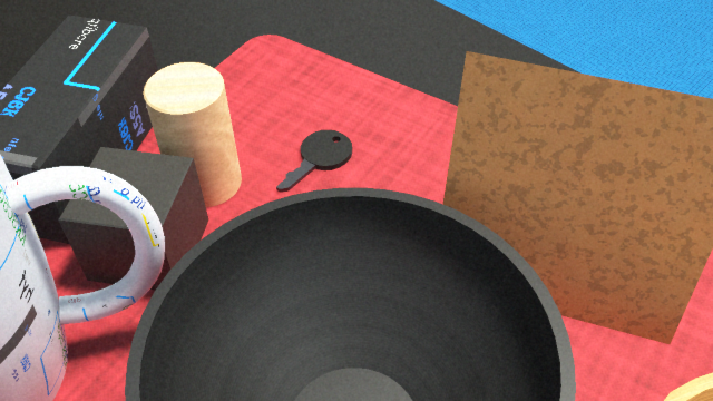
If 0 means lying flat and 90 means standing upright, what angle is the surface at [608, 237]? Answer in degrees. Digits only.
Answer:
78
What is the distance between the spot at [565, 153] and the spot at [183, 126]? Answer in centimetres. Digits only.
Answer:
14.6
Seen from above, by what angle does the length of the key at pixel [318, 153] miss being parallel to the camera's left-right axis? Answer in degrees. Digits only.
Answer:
70
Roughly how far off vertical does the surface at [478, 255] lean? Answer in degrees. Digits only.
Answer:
15
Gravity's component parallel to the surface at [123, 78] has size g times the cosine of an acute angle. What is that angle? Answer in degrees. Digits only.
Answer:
0
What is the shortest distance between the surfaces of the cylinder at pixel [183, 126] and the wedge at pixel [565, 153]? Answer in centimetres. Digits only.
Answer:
9.6
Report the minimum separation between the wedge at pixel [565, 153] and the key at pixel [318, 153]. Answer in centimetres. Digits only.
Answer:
6.3
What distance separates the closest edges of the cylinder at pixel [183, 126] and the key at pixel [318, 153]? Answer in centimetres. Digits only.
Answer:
1.7
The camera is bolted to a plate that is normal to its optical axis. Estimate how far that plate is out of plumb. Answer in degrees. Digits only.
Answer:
48
